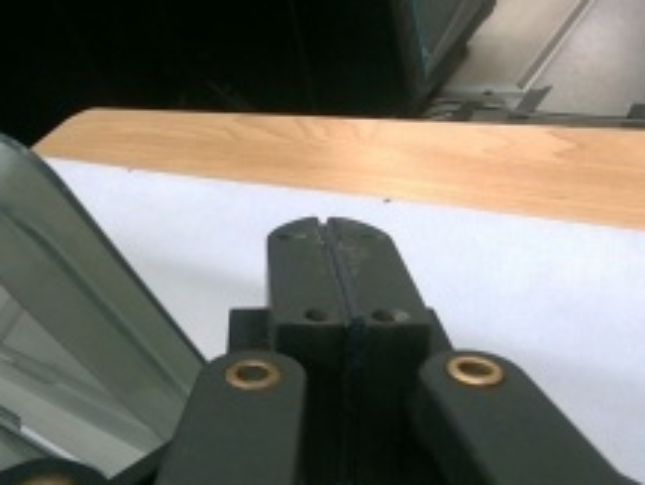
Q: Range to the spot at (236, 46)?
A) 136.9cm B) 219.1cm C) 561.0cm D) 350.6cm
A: A) 136.9cm
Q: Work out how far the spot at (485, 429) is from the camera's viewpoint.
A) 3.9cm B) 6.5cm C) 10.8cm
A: B) 6.5cm
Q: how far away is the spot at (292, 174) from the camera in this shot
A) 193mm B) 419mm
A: B) 419mm
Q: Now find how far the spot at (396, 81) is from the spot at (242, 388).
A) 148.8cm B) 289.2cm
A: A) 148.8cm
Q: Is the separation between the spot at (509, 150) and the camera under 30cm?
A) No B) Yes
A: A) No
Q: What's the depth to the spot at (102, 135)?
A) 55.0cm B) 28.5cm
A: A) 55.0cm
